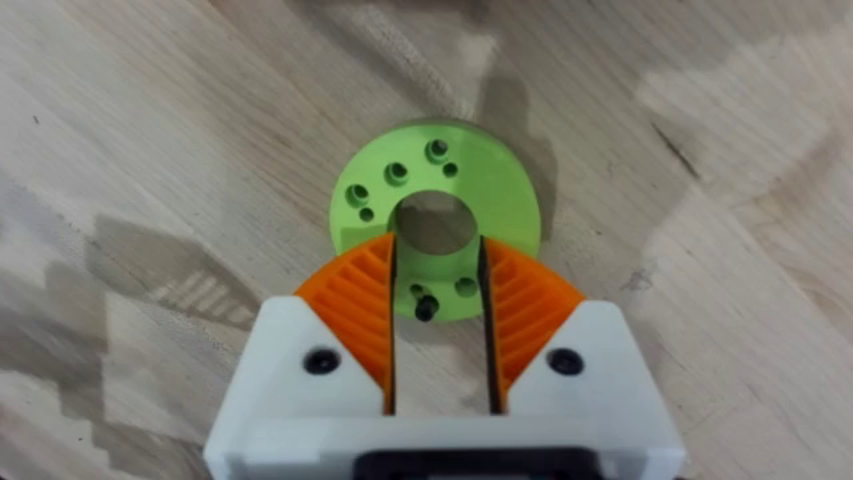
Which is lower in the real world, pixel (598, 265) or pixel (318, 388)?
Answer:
pixel (598, 265)
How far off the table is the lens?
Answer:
about 203 mm
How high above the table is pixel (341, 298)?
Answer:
about 90 mm
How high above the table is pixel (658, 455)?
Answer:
about 137 mm
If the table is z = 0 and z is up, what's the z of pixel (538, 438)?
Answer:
about 137 mm
